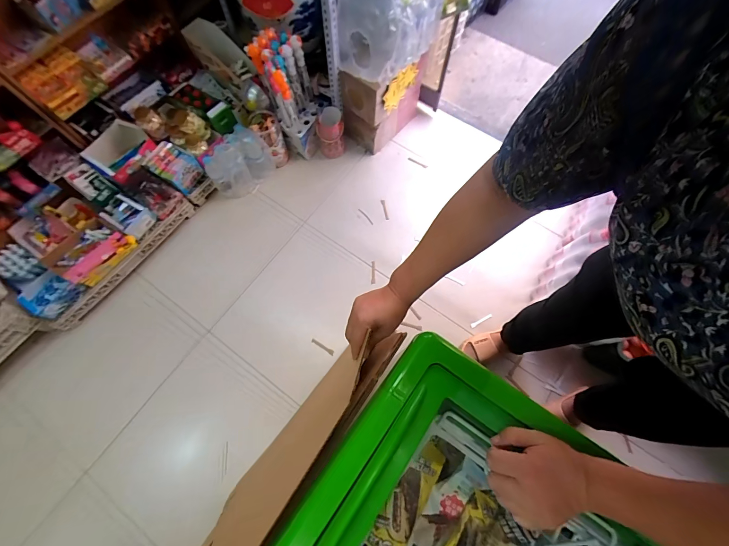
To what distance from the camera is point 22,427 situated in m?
1.149

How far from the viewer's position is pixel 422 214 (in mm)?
1469

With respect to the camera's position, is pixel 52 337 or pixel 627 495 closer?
pixel 627 495

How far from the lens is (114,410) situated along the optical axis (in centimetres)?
119.8

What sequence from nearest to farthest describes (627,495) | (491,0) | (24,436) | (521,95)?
(627,495)
(24,436)
(521,95)
(491,0)

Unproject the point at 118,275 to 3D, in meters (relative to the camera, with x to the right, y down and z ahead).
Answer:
(-0.971, 0.008, 1.261)

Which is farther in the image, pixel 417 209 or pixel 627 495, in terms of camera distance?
pixel 417 209

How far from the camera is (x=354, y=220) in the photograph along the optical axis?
1443 millimetres

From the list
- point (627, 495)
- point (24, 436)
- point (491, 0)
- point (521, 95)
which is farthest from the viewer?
point (491, 0)

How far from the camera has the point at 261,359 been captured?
4.000 feet

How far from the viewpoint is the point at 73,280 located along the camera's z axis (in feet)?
3.700

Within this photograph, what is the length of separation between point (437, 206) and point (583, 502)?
1.274 metres

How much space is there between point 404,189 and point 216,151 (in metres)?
0.811

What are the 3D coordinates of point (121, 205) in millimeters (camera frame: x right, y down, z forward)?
(-981, -274, 1291)

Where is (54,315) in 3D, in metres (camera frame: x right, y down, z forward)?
(-1.128, 0.154, 1.162)

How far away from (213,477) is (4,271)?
106.5 cm

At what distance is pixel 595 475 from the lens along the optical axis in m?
0.356

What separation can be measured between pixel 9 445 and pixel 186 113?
1.372m

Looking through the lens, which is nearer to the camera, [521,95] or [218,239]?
[218,239]

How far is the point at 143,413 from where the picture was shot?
118.5cm

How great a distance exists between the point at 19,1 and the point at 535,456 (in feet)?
5.692

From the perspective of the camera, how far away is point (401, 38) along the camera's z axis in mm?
1075

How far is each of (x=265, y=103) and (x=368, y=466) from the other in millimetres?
1351
